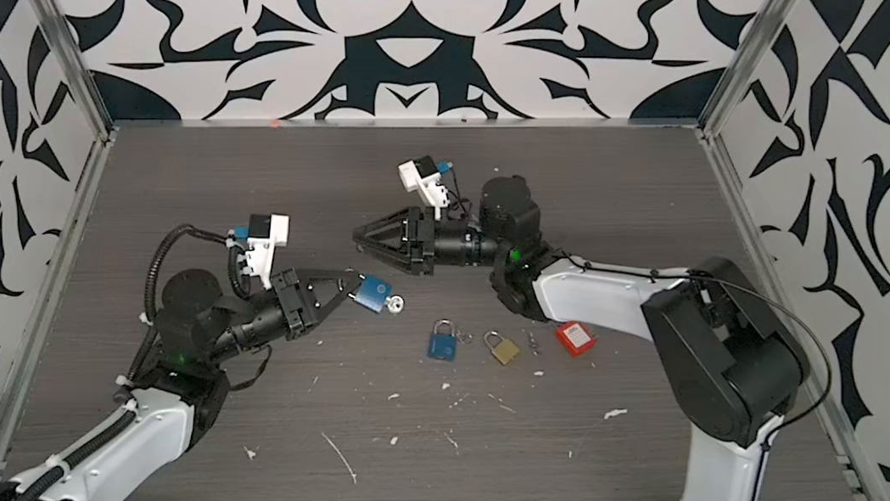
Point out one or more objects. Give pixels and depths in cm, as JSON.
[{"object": "brass padlock", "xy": [506, 350], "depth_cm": 94.7}]
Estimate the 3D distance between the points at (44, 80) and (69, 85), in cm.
9.5
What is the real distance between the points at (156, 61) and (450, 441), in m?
0.82
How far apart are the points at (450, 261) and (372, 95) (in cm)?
53.1
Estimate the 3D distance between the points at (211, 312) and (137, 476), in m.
0.15
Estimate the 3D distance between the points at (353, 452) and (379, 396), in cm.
8.4
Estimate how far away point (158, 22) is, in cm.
110.6
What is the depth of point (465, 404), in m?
0.90
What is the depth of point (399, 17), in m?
1.11
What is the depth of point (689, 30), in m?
1.13
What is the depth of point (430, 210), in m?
0.78
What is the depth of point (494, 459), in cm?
85.5
